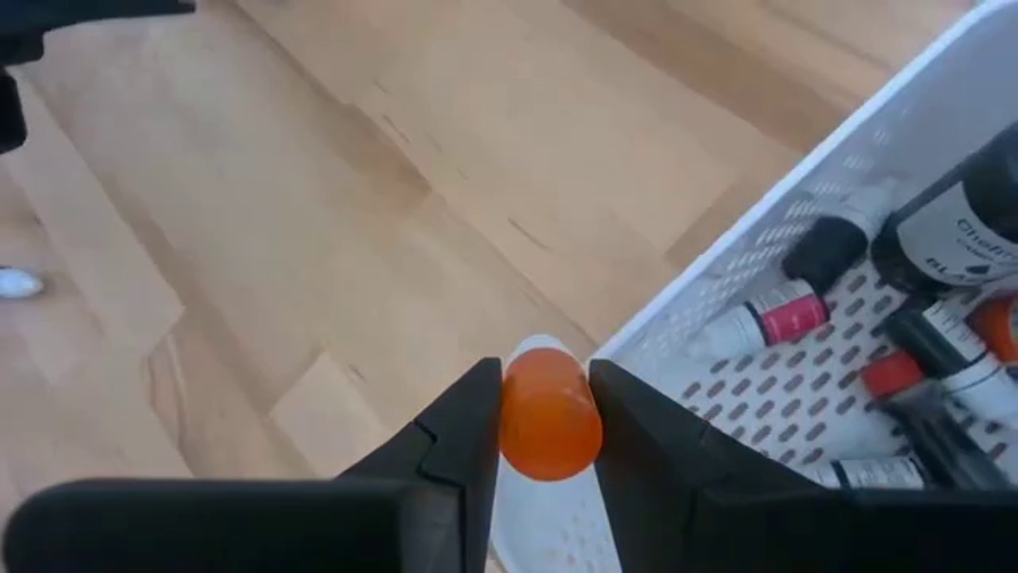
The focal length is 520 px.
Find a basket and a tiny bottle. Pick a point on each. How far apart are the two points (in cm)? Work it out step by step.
Basket: pixel (783, 397), depth ~ 19.0 cm
Tiny bottle: pixel (780, 315), depth ~ 17.6 cm
Offset across the image ~ 3.2 cm
Depth offset = 19.0 - 17.6 = 1.4 cm
Distance = sqrt(offset across the image**2 + depth offset**2) = sqrt(3.2**2 + 1.4**2) = 3.5 cm
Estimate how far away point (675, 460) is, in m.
0.064
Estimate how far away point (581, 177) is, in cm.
23.7
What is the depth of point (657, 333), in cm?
15.2
